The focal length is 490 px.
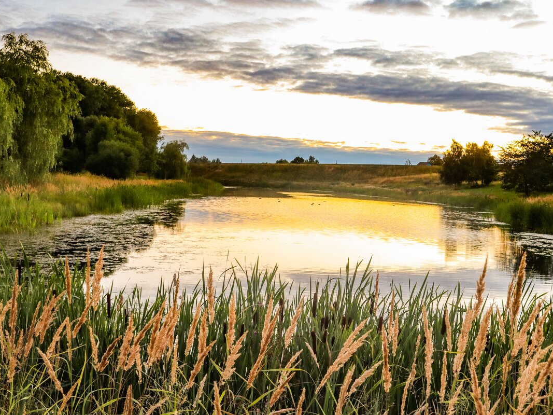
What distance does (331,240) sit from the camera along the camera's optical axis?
1391 cm

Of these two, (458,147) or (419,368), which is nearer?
(419,368)

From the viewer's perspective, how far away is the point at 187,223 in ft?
53.8

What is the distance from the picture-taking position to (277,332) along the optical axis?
301 cm

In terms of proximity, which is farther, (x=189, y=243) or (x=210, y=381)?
(x=189, y=243)

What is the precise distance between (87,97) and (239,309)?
48770 mm

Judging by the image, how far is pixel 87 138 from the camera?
4062cm

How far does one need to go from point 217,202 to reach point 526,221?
603 inches

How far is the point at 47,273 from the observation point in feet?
25.3

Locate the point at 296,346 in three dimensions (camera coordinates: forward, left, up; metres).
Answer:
(3.17, -0.13, -0.89)

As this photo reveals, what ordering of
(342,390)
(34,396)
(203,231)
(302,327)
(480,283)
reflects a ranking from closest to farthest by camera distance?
(342,390)
(480,283)
(34,396)
(302,327)
(203,231)

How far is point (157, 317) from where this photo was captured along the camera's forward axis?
152 centimetres

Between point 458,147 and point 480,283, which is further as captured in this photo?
point 458,147

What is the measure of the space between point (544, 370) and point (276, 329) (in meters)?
2.19

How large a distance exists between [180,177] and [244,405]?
140 feet

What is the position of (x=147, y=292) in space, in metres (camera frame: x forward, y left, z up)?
(7.02, 1.84, -1.22)

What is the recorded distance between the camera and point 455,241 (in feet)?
47.6

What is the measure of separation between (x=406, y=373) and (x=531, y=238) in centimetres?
1436

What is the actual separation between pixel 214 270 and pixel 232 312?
7.63 m

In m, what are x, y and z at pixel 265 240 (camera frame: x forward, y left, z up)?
(13.24, 0.29, -0.89)

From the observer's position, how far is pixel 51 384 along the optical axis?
2776 millimetres

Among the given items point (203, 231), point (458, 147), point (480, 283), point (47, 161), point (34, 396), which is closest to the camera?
point (480, 283)

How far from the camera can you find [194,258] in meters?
10.1
